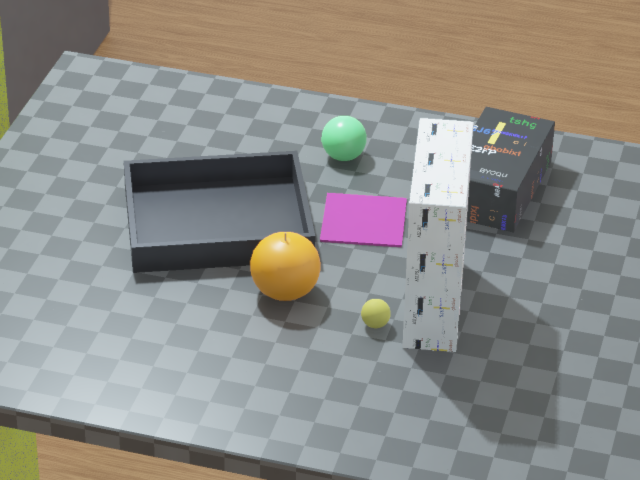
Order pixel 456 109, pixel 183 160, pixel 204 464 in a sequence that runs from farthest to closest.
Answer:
pixel 456 109, pixel 183 160, pixel 204 464

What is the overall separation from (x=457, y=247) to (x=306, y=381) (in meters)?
0.224

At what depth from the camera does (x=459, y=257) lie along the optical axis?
2307 mm

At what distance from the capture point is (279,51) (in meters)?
4.482

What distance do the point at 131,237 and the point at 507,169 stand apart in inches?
18.14

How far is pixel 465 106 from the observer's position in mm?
4321

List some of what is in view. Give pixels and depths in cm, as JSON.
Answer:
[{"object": "box", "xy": [506, 166], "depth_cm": 257.5}]

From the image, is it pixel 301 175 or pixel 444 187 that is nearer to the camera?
pixel 444 187

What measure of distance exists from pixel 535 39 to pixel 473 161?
6.566 feet

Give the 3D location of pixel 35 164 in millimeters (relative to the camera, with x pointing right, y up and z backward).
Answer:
(-356, 95, -2672)

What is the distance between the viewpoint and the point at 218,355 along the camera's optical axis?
7.794ft

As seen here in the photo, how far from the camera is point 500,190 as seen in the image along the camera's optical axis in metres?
2.542

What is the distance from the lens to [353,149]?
104.62 inches

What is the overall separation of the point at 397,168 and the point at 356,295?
0.873 ft

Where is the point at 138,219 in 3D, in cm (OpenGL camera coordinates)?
(-21.9, 2.5, -257.6)

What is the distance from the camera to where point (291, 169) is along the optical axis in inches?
104.20

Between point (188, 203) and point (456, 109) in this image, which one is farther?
point (456, 109)

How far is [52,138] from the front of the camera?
2.719 metres
